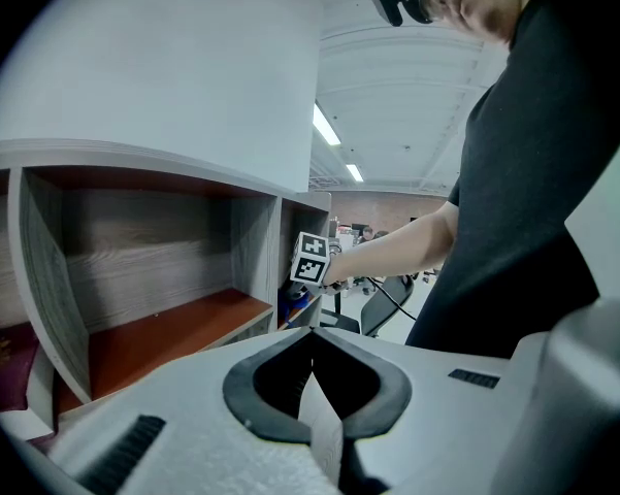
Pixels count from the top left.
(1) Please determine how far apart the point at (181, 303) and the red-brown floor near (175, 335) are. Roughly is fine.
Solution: The Euclidean distance from the point at (181, 303) to the red-brown floor near (175, 335) measures 9 cm.
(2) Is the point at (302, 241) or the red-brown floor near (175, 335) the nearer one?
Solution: Checking the point at (302, 241) against the red-brown floor near (175, 335), the one with less depth is the red-brown floor near (175, 335).
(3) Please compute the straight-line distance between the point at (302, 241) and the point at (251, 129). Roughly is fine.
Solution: From the point at (302, 241) to the point at (251, 129) it is 31 cm.
